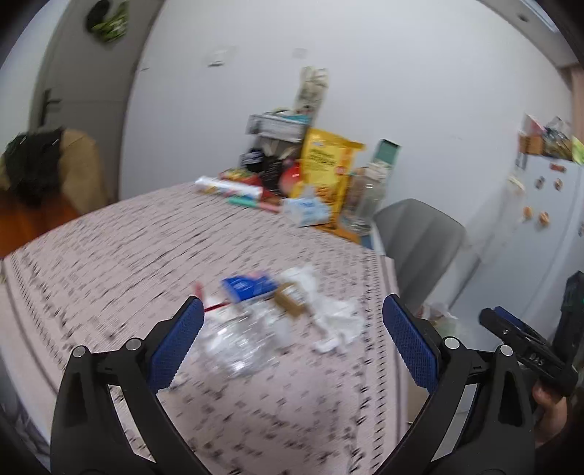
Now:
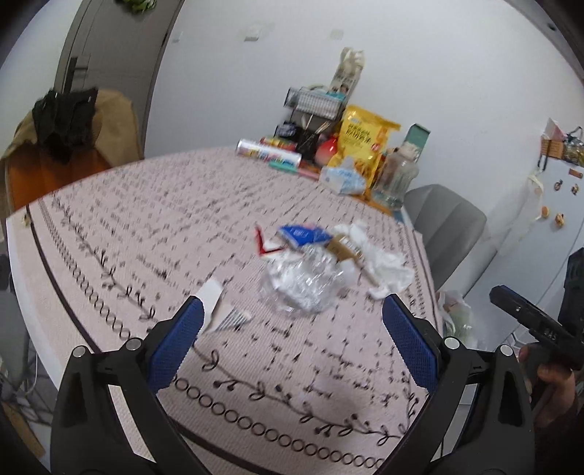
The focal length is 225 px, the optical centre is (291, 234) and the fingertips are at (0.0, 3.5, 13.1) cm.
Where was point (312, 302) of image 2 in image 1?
[244, 365]
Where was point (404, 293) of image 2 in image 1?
[361, 338]
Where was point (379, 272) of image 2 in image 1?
[328, 321]
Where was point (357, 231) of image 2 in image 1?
[305, 277]
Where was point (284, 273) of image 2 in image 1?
[216, 336]
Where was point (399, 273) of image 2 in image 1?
[348, 323]
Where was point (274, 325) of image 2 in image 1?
[207, 387]
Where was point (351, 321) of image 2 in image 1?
[291, 378]
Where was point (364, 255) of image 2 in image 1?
[311, 304]
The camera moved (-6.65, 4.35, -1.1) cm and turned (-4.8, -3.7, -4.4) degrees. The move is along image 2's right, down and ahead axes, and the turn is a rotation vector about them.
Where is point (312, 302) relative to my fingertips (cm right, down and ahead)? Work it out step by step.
Same point in image 1: (244, 365)
Lens distortion: too large to triangulate
Depth ≈ 22.3 cm
Right of the camera ≈ 2.2 cm
Down from the camera ≈ 7.0 cm
From the fingertips = (right, down, depth) - fingertips = (2.2, 7.0, 22.3) - (0.0, 3.5, 13.1) = (2.2, 3.5, 9.2) cm
Would closing now pinch that exact spot? no
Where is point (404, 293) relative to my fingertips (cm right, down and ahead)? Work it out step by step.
Same point in image 1: (361, 338)
Lens distortion: too large to triangulate
Depth ≈ 31.6 cm
Right of the camera ≈ 18.0 cm
Down from the camera ≈ 9.5 cm
From the fingertips = (right, down, depth) - fingertips = (18.0, 9.5, 31.6) - (0.0, 3.5, 13.1) = (18.0, 6.0, 18.5) cm
Would closing now pinch that exact spot? no
